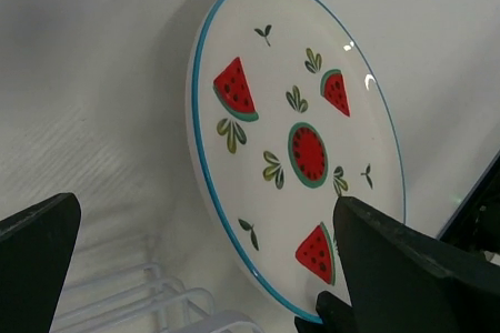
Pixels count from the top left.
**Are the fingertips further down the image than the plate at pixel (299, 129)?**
Yes

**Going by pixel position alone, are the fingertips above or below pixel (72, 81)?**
Below

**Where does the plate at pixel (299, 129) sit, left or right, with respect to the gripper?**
Right

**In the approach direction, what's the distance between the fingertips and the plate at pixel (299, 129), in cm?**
Roughly 9.6 cm

